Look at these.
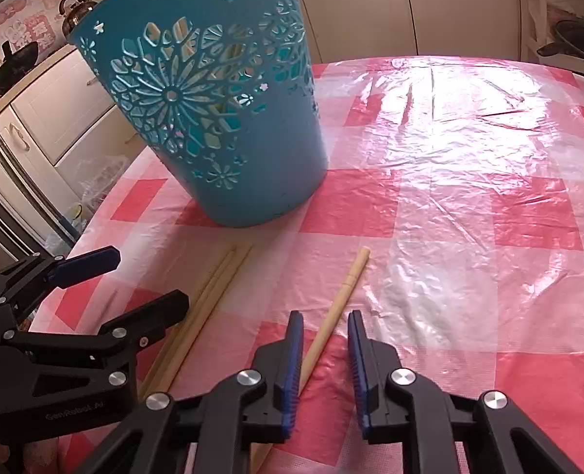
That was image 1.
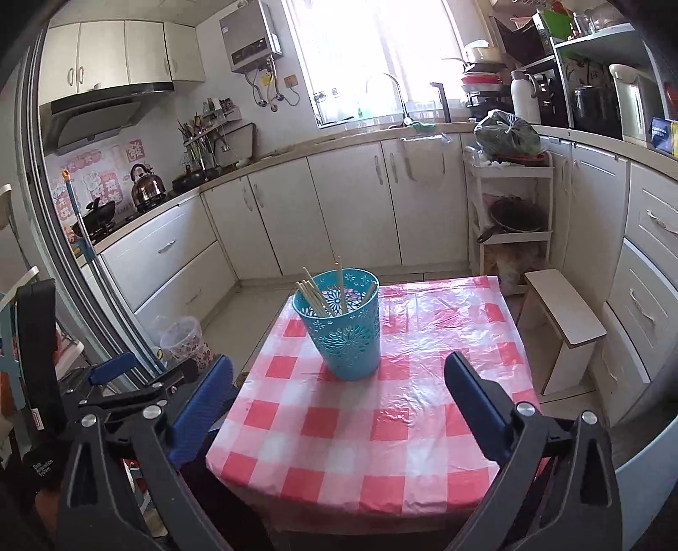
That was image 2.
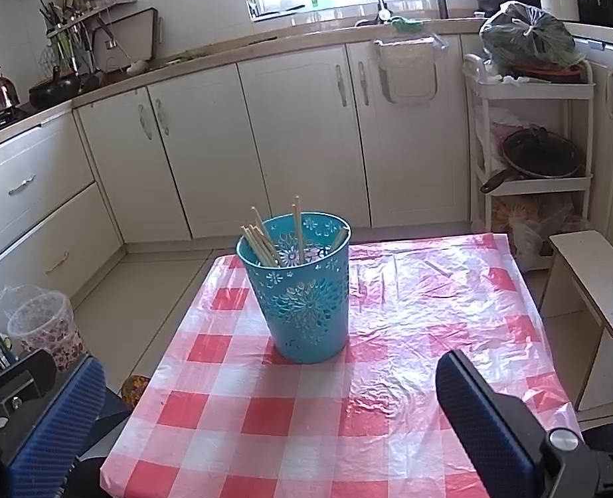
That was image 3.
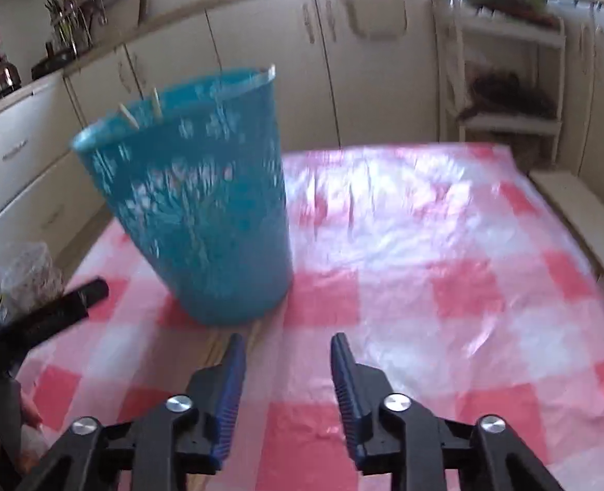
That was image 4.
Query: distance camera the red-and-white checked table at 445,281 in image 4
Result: approx. 23.0 centimetres
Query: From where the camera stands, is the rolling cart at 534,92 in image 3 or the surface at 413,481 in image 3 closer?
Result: the surface at 413,481 in image 3
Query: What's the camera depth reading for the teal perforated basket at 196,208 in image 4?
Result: approx. 15.8 centimetres
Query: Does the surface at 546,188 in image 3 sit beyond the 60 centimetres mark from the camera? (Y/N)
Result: Y
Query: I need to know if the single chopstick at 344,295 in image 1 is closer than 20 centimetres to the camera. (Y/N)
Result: Y
